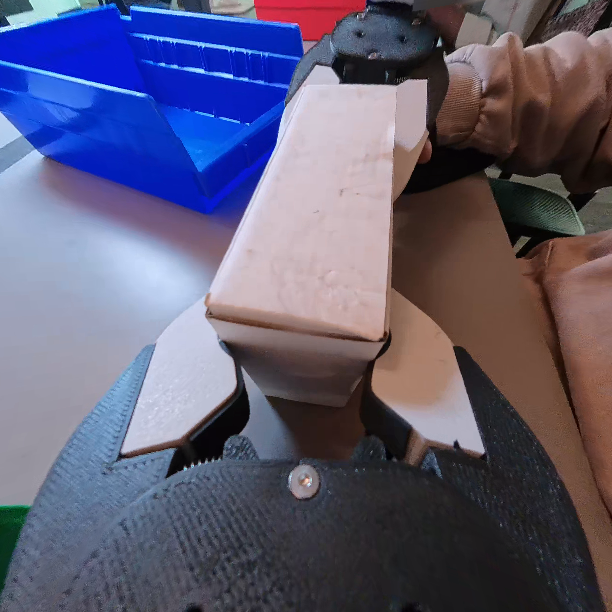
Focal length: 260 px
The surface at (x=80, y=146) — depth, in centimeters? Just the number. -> 26.2
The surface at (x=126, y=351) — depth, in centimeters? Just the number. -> 18.0
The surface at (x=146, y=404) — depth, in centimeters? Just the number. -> 6.8
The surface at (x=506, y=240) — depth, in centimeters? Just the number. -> 23.8
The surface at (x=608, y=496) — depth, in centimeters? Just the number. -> 13.2
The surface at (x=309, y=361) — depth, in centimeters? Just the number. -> 9.2
